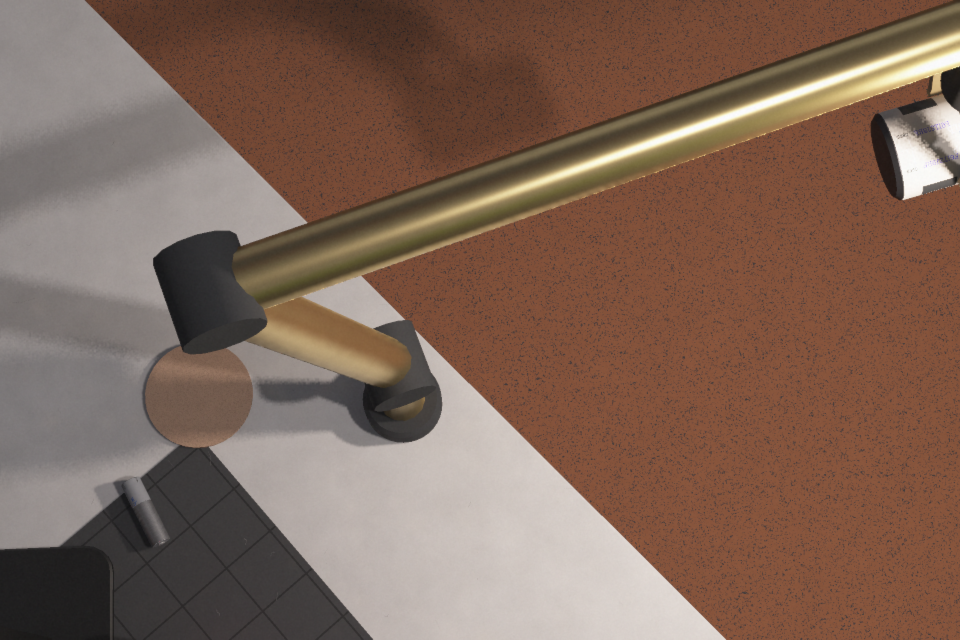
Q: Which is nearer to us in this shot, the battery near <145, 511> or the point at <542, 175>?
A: The point at <542, 175>
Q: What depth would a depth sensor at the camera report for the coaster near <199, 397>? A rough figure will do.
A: Roughly 1.7 m
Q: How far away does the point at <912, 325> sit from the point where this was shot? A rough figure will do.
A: Roughly 2.6 m
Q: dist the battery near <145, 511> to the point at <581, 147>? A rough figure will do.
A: Roughly 0.7 m
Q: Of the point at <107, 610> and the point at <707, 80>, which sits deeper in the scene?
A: The point at <707, 80>
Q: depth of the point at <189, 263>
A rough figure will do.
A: Roughly 1.1 m
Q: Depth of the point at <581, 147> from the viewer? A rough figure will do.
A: Roughly 1.1 m
